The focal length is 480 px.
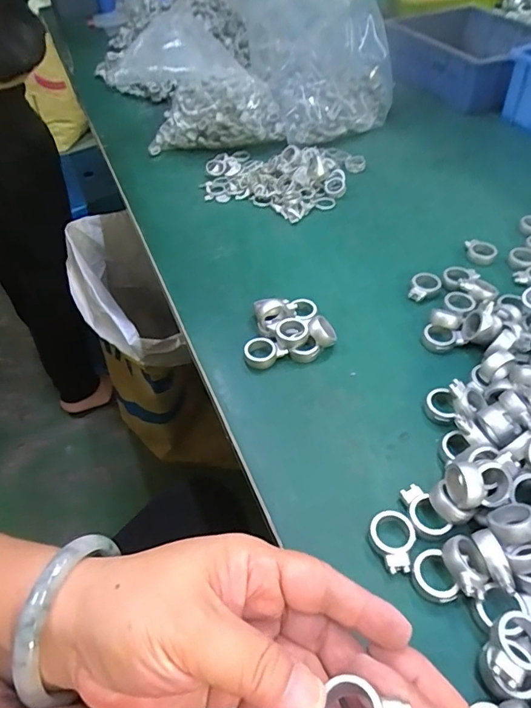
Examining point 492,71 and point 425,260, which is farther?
point 492,71

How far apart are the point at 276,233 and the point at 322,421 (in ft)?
0.794

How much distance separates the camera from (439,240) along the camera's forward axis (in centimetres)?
48.8

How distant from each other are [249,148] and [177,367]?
33.4 cm

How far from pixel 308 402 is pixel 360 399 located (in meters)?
0.039

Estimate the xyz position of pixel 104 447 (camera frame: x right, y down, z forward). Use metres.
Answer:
(-0.398, 0.232, 1.178)

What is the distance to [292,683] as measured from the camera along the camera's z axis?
0.171 metres

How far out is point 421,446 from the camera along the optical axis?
329 millimetres

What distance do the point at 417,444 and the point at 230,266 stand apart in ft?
0.812

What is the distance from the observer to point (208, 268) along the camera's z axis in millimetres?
469

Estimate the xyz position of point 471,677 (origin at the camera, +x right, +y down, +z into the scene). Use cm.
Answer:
(10.2, 16.0, 23.6)

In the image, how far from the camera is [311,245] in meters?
0.489

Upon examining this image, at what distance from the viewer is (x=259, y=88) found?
628 millimetres

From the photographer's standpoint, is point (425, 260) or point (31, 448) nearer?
point (425, 260)

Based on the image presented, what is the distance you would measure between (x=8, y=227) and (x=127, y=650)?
1039 millimetres

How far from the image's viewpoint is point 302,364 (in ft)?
1.246

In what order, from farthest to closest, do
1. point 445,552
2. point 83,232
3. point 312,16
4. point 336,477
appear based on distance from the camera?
1. point 83,232
2. point 312,16
3. point 336,477
4. point 445,552

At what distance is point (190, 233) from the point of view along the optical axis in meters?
0.513

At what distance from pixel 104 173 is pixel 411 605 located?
109.5 cm

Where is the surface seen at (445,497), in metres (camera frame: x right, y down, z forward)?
(0.107, 0.085, 0.282)

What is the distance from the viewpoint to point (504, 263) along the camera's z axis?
17.77 inches

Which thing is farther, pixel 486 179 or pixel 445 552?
pixel 486 179

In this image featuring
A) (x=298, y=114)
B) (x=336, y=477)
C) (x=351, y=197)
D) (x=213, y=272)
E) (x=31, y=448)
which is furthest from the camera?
(x=31, y=448)
